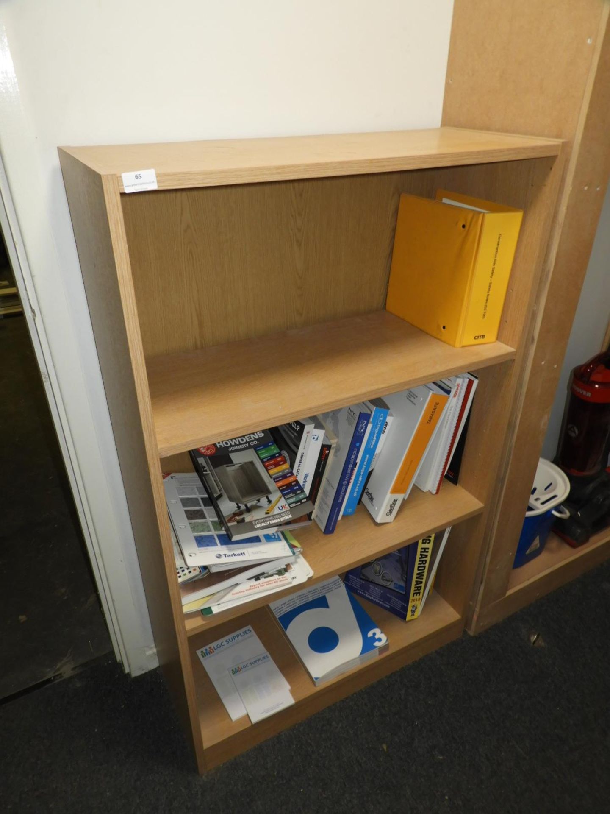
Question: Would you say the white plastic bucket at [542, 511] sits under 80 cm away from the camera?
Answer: Nope.

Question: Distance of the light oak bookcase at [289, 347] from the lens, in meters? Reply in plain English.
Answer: From the lens, the light oak bookcase at [289, 347] is about 1.39 m away.

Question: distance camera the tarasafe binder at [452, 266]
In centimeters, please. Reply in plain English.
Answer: Looking through the camera, the tarasafe binder at [452, 266] is about 135 cm away.

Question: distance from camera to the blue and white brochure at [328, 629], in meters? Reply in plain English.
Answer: Measured from the camera, the blue and white brochure at [328, 629] is 1.68 m away.

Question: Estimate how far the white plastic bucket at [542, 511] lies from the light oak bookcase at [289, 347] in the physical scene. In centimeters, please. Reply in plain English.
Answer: In the real scene, the light oak bookcase at [289, 347] and the white plastic bucket at [542, 511] are separated by 81 cm, point to point.

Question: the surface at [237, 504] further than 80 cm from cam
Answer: Yep.

